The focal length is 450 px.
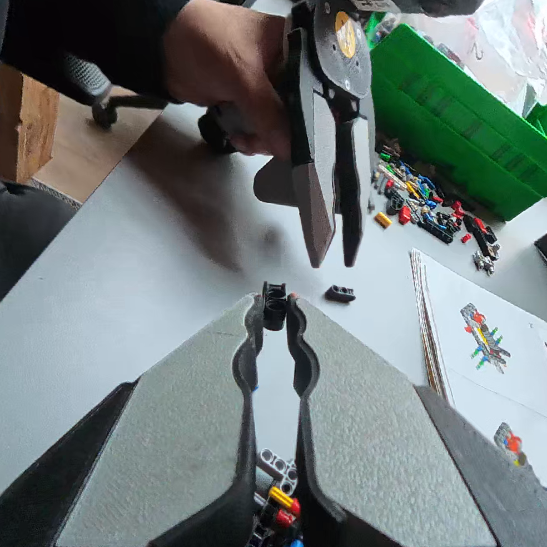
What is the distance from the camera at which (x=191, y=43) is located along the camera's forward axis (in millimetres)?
315

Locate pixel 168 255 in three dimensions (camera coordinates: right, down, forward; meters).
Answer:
(-0.065, -0.006, 0.282)

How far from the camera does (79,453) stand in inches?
2.94

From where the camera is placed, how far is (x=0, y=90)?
3.128ft

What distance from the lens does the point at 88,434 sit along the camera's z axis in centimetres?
7.9

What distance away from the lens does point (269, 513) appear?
7.65 inches

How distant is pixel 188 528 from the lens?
0.061 meters

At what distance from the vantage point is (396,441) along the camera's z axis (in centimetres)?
7.8

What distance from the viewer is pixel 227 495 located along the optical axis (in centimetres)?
6.6

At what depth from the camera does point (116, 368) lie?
0.216 metres
